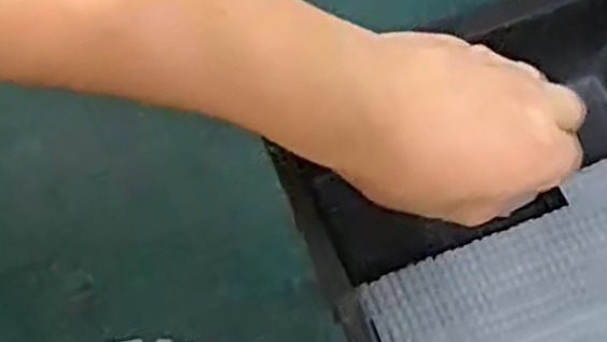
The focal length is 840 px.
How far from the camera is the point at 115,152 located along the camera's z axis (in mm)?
468

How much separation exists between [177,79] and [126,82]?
0.062 feet

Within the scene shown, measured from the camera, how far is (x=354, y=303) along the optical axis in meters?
0.392

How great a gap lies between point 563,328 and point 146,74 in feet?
0.708

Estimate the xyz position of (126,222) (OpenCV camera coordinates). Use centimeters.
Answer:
(-9.5, 2.8, 45.1)

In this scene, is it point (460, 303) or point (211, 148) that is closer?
point (460, 303)

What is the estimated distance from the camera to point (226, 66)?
12.31 inches

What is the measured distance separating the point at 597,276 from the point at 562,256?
18mm

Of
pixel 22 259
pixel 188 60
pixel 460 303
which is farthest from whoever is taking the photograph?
pixel 22 259

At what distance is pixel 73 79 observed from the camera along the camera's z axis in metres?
0.313

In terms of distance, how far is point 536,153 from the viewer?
340 mm

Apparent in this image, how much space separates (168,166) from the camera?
0.459m

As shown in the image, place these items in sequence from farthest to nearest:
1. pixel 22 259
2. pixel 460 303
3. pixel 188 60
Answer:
1. pixel 22 259
2. pixel 460 303
3. pixel 188 60

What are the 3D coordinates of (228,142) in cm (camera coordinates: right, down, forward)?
(-4.1, -1.5, 45.6)

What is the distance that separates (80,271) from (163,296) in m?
0.049

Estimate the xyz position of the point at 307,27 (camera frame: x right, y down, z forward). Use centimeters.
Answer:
(0.2, -5.5, 32.6)

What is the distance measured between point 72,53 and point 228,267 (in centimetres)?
16.1

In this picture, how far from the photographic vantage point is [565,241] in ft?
1.299

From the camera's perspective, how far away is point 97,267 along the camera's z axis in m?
0.442

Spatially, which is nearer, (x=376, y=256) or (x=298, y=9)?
(x=298, y=9)

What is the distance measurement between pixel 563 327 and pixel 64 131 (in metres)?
0.287

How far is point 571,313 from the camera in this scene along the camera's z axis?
38.0cm

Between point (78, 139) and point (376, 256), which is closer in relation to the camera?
point (376, 256)
